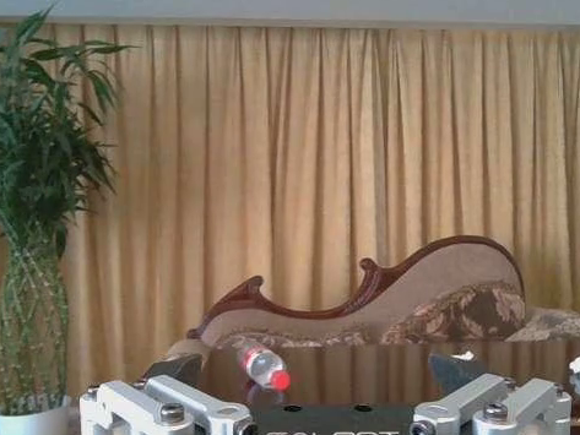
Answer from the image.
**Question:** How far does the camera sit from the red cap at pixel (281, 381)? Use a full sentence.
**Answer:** The camera sees the red cap at pixel (281, 381) at a depth of 88cm.

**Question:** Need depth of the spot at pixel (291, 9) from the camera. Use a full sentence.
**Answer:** From the lens, the spot at pixel (291, 9) is about 264cm away.

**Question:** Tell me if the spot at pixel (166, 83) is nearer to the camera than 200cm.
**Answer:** nope

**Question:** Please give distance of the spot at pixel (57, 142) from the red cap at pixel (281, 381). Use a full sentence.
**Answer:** The Euclidean distance from the spot at pixel (57, 142) to the red cap at pixel (281, 381) measures 177cm.

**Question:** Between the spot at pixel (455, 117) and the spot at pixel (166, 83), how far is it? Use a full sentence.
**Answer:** From the spot at pixel (166, 83) to the spot at pixel (455, 117) it is 180cm.

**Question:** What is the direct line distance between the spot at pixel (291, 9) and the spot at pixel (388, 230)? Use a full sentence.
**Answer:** The real-world distance between the spot at pixel (291, 9) and the spot at pixel (388, 230) is approximately 138cm.

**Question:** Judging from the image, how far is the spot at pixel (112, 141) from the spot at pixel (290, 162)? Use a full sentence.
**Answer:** The Euclidean distance from the spot at pixel (112, 141) to the spot at pixel (290, 162) measures 106cm.

